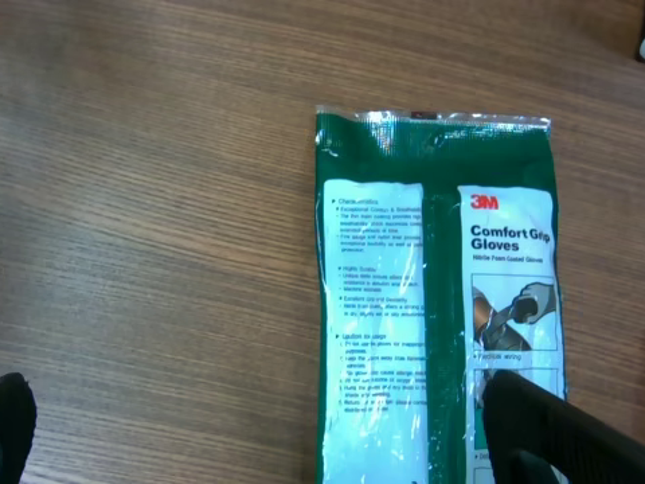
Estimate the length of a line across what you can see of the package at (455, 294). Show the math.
Physical size ≈ 12.6 cm
Edges: (323, 296), (558, 294)
Size in the image = √((558 - 323)² + (296 - 294)²) = 235 px
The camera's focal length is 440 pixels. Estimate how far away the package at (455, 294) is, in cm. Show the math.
Depth = focal length × physical size / size in the image = 440 × 12.6 / 235 = 23.6 cm
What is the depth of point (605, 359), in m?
0.24
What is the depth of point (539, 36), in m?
0.26
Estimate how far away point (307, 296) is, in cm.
23.4
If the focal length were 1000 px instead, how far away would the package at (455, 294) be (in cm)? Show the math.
Depth = focal length × physical size / size in the image = 1000 × 12.6 / 235 = 53.6 cm
